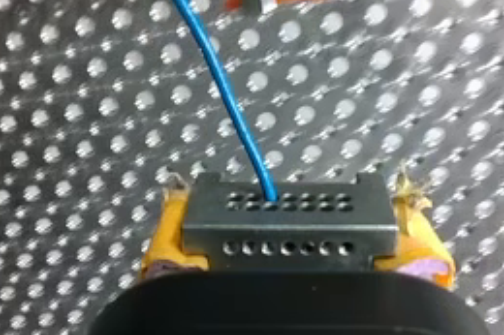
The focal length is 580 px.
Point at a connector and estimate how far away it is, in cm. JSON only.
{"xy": [291, 233], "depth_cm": 11.6}
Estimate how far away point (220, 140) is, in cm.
29.6
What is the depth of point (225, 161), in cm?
30.0
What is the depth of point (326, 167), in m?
0.292
